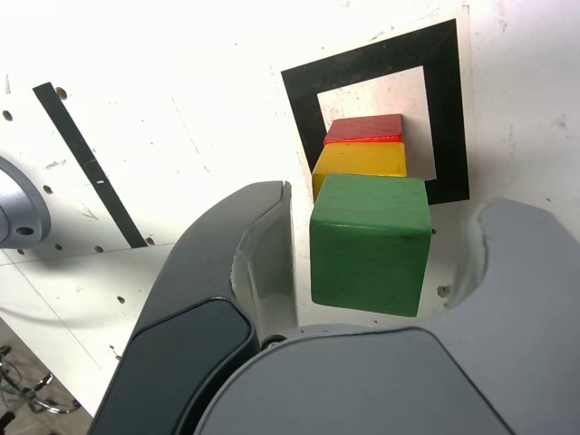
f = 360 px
To grasp the green cube seen at [369, 221], what opening width is needed? (in cm)
=> about 3.8 cm
What distance is there between the green cube seen at [369, 221] and the strip seen at [45, 92]? (in cm)
=> about 27.2 cm
What's the range from the camera to the strip seen at [45, 92]? (in cm)
=> about 26.3 cm
